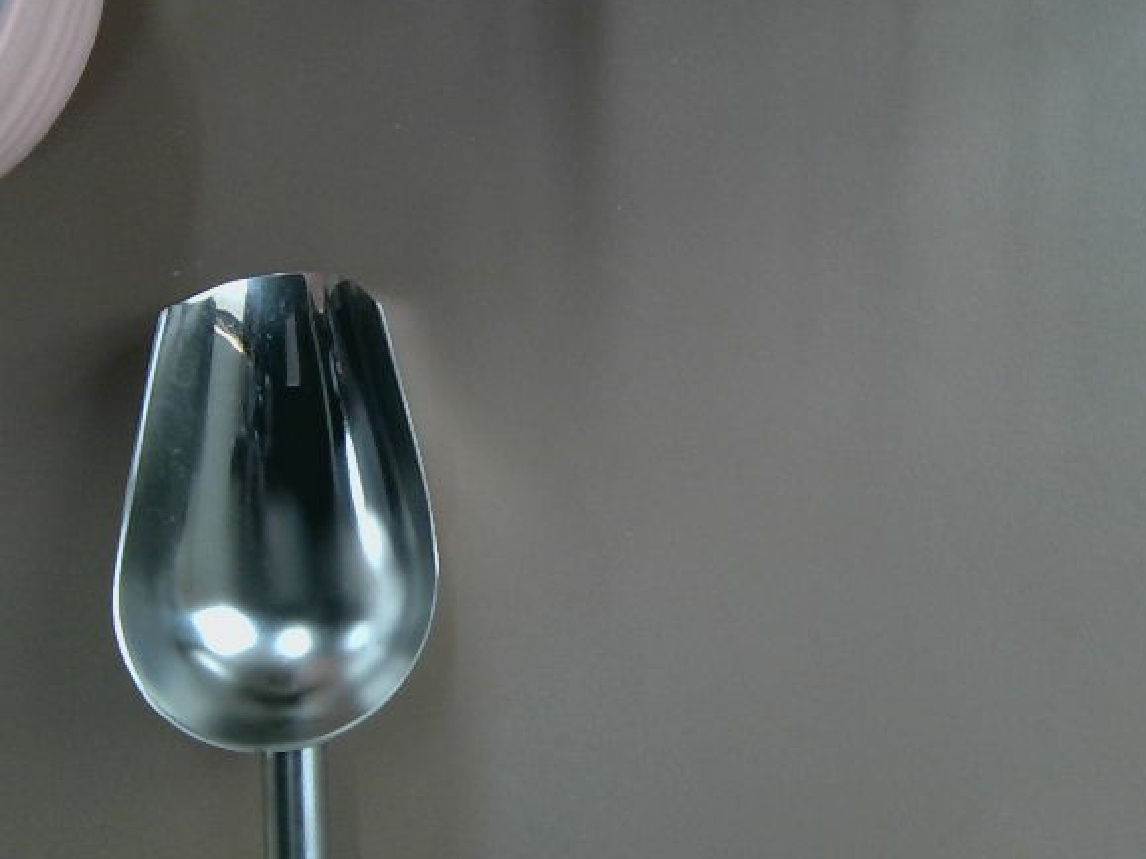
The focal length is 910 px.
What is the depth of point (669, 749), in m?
0.329
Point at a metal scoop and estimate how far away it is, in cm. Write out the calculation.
Position in the image: (280, 572)
Opposite edges: (252, 750), (318, 276)
Span in the image = sqrt((318 - 252)**2 + (750 - 276)**2) = 479 px
Real span ~ 14.9 cm
Depth = focal length * real span / span in the image = 910 * 14.9 / 479 = 28.3 cm
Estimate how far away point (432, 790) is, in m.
0.324
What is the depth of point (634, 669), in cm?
32.7
